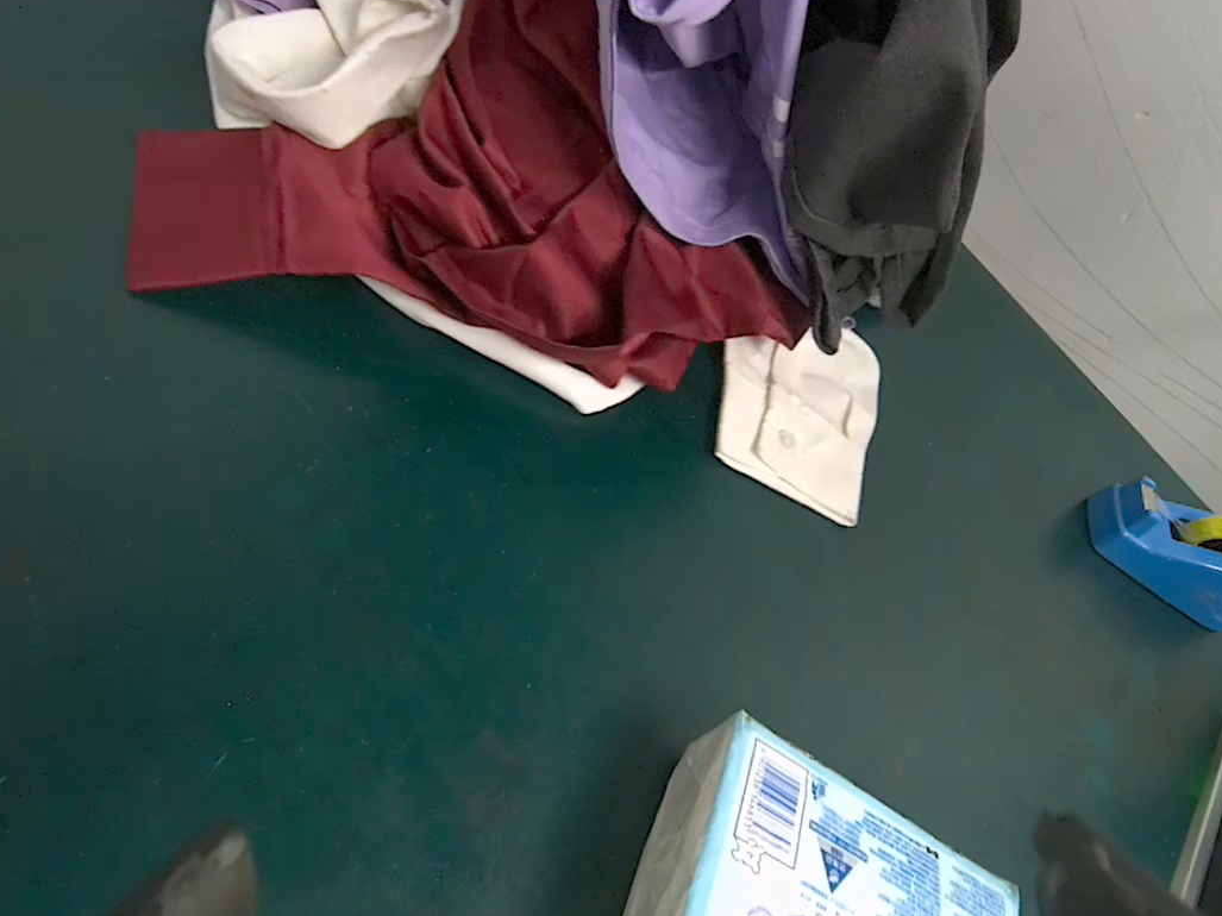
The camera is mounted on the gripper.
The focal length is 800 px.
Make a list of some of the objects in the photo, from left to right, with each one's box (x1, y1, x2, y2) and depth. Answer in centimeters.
1. white garment: [361, 278, 643, 414], 42.4 cm
2. white garment: [715, 328, 879, 527], 49.6 cm

